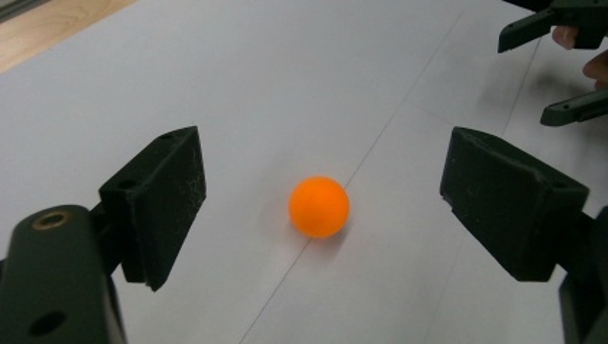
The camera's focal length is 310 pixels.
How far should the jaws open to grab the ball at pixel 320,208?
about 3.8 cm
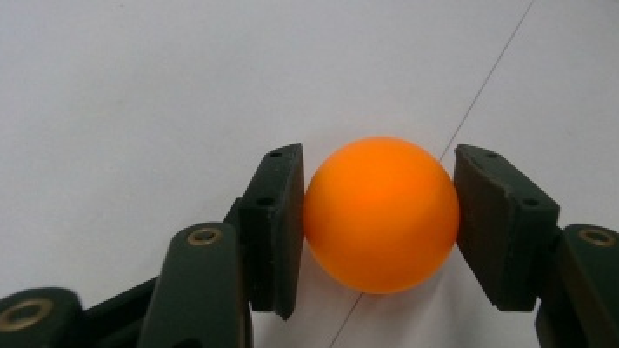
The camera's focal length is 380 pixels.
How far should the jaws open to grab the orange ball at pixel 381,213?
about 3.8 cm
